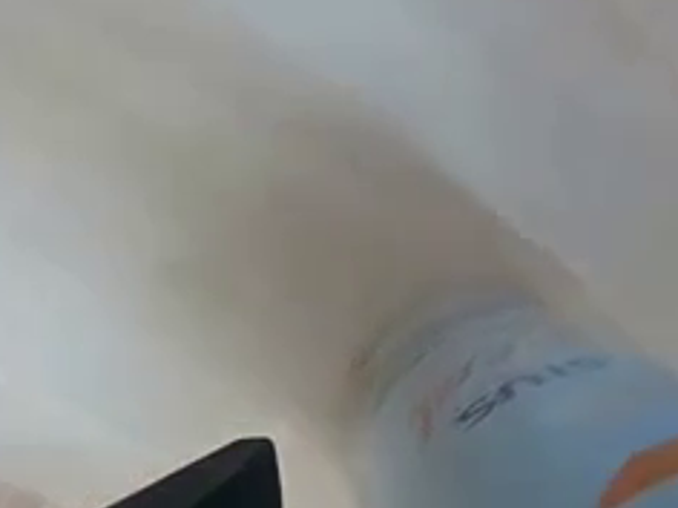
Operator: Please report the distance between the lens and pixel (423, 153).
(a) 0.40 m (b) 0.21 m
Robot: b
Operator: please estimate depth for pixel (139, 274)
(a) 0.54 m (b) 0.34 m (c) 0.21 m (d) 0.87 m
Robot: c
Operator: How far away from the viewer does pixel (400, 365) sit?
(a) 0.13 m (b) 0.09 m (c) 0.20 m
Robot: c
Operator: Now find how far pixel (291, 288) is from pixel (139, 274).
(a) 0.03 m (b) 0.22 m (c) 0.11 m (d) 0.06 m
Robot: a
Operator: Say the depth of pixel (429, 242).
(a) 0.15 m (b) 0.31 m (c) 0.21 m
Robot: c
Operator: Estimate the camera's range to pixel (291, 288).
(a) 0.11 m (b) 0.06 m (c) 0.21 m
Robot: c
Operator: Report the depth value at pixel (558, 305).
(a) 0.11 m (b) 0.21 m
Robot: b
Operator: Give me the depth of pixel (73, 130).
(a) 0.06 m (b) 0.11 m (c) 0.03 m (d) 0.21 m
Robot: d
